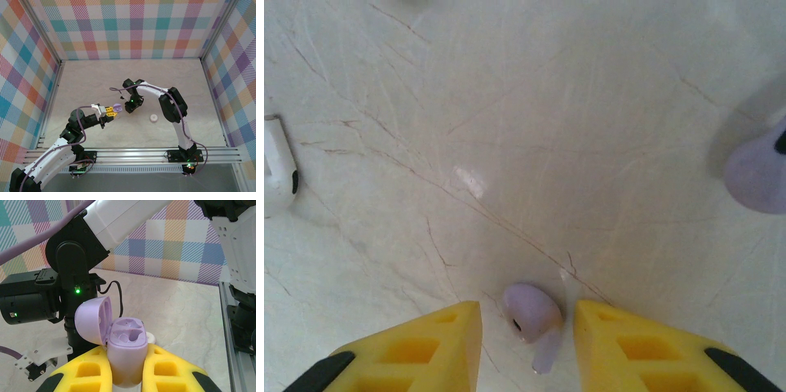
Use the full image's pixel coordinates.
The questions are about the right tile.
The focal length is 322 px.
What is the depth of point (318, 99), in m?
0.088
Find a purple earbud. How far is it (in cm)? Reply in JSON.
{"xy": [532, 312], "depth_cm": 8.8}
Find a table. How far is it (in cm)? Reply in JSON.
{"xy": [590, 122], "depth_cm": 7.2}
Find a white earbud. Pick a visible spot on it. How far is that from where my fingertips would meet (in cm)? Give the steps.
Where the fingertips would meet: at (526, 318), depth ≈ 9.3 cm
White earbud: at (278, 175), depth ≈ 9.6 cm
Ahead = object depth − fingertip depth = 9.6 − 9.3 = 0.3 cm
Right of the fingertips ≈ -7.5 cm
Down from the fingertips ≈ -4.2 cm
Distance = √(ahead² + right² + down²) = √(0.3² + (-7.5)² + (-4.2)²) = 8.6 cm
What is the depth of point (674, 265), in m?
0.080
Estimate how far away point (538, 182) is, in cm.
8.1
